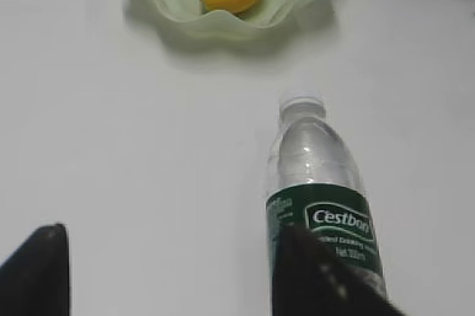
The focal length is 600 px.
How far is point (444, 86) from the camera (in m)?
0.488
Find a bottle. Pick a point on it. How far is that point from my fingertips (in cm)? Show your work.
Where the fingertips would meet: at (167, 266), depth ≈ 12.0 cm
Bottle: at (316, 187), depth ≈ 36.1 cm
Forward = object depth − fingertip depth = 36.1 − 12.0 = 24.1 cm
Right of the fingertips ≈ 9.3 cm
Down from the fingertips ≈ 1.6 cm
Distance = √(forward² + right² + down²) = √(24.1² + 9.3² + 1.6²) = 25.9 cm
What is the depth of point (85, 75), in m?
0.511
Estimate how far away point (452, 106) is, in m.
0.474
